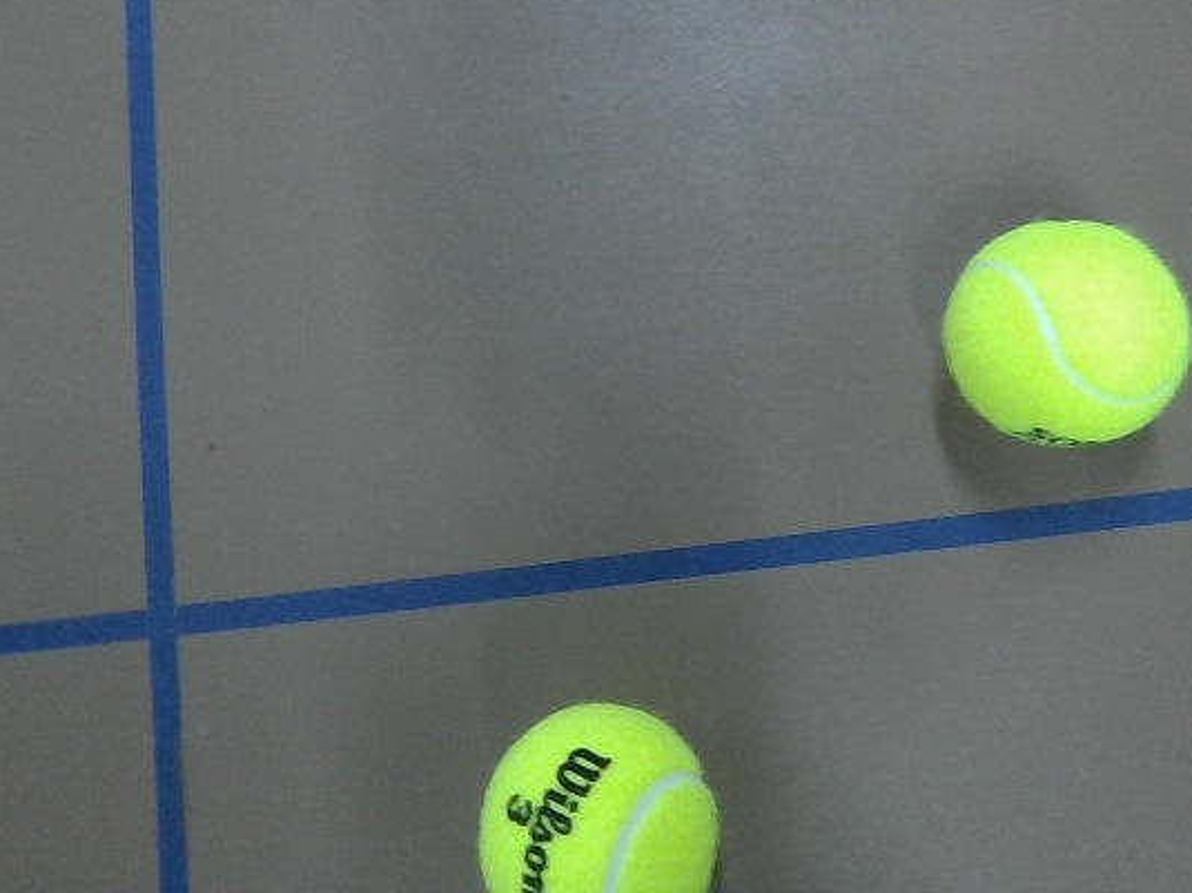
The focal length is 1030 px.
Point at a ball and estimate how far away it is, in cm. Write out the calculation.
Location: (1066, 335)
Endpoints: (1068, 221), (1068, 446)
Size in the image = 446 - 221 = 225 px
Physical size ≈ 6.5 cm
Depth = focal length · physical size / size in the image = 1030 · 6.5 / 225 = 29.8 cm
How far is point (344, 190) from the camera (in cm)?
36.7
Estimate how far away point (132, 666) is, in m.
0.35
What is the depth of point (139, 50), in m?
0.38
